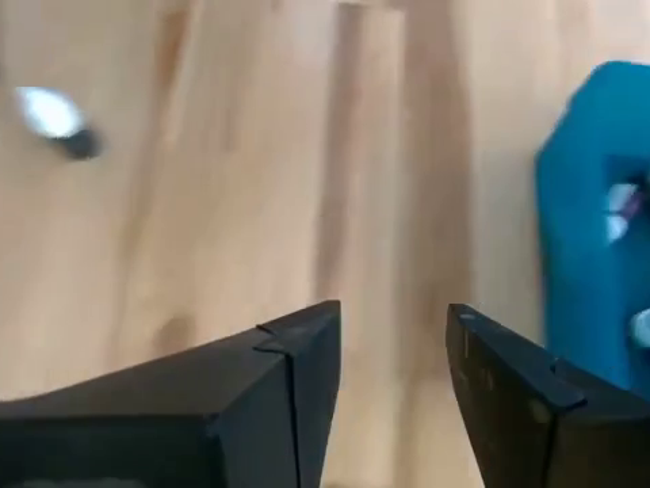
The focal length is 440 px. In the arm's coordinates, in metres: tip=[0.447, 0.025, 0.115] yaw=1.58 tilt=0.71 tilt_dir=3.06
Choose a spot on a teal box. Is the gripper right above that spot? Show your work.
Teal box: at (620, 204)
Going straight down, the gripper lands at: (359, 363)
Gap right in the picture ≈ 0.147 m
Gap up in the picture ≈ 0.087 m
Picture right, in the arm's axes = (cos(yaw), sin(yaw)) = (cos(1.58), sin(1.58)) = (-0.009, 1.000)
Picture up, in the arm's axes = (-sin(yaw), cos(yaw)) = (-1.000, -0.009)
Move = gap right × picture right + gap up × picture up = 0.147 × (-0.009, 1.000) + 0.087 × (-1.000, -0.009) = (-0.088, 0.146) m
New position = tip + move = (0.447, 0.025) + (-0.088, 0.146) = (0.359, 0.171) m
Length of the move = √((-0.088)² + 0.146²) = 0.170 m
Lined up (within 0.02 m)? 0.170 ≥ 0.02, so no
